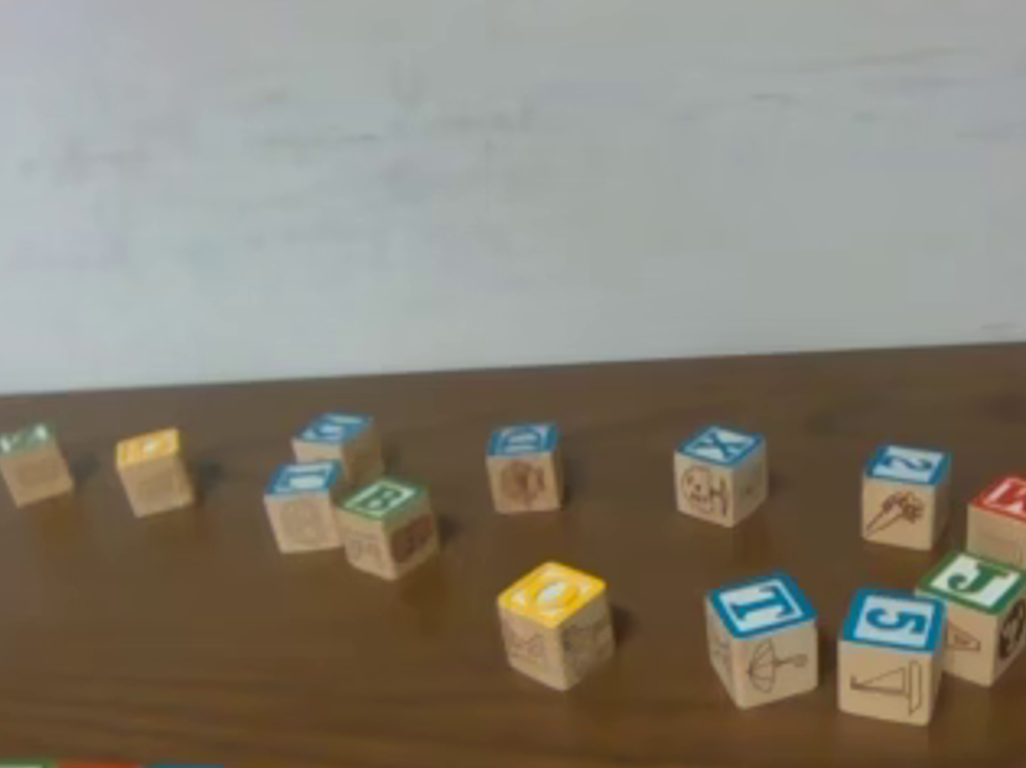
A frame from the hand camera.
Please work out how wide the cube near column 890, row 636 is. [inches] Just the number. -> 1.2
